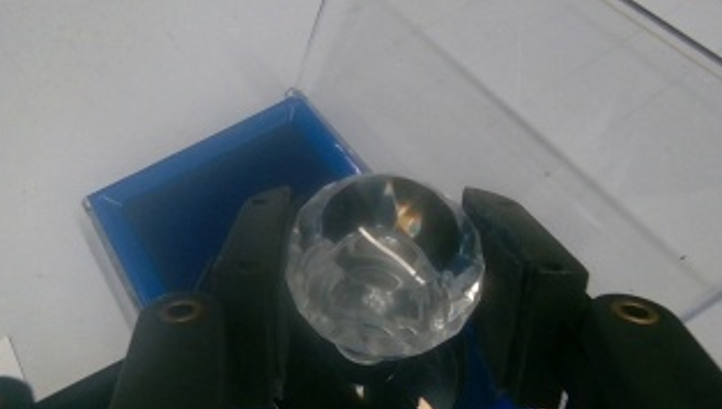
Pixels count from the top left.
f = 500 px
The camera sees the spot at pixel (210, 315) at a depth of 6.9 centimetres.
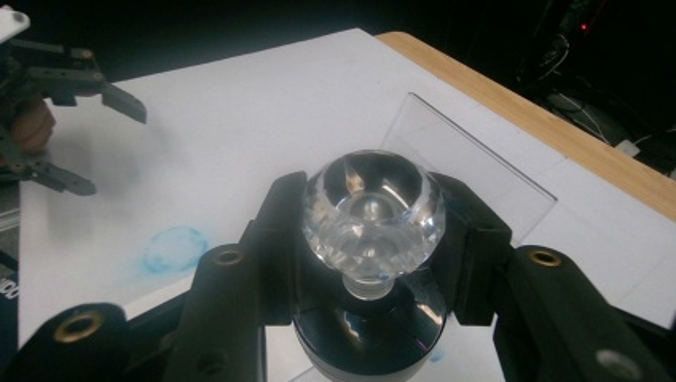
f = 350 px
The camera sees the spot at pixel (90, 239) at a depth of 28.1 centimetres.
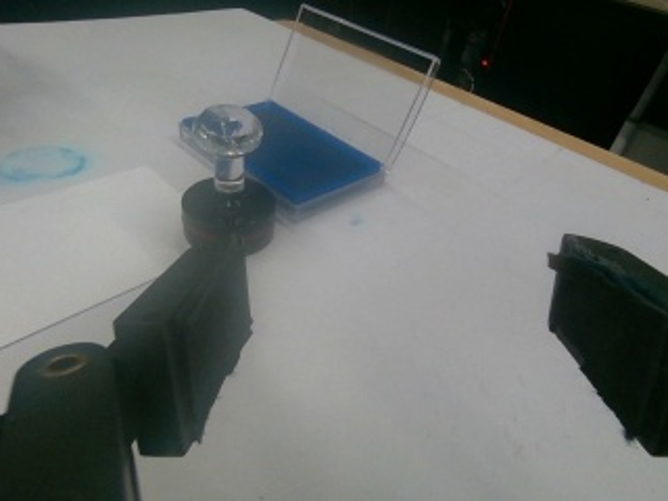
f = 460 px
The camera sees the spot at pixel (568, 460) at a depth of 18.7 centimetres.
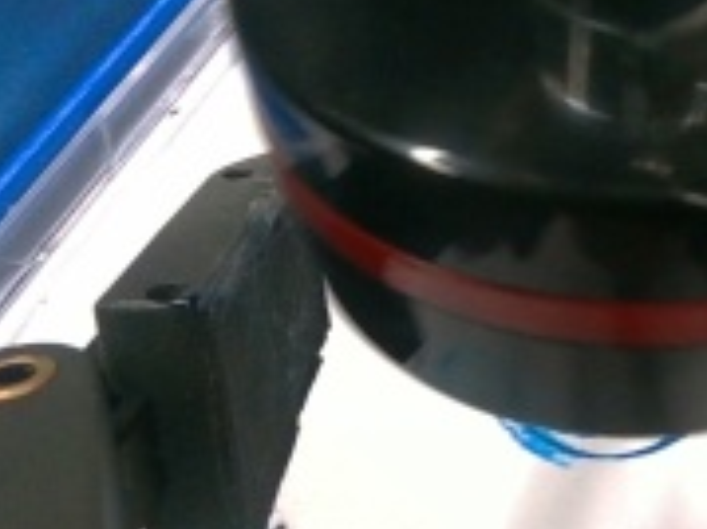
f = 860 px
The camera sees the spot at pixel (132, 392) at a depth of 7.9 centimetres.
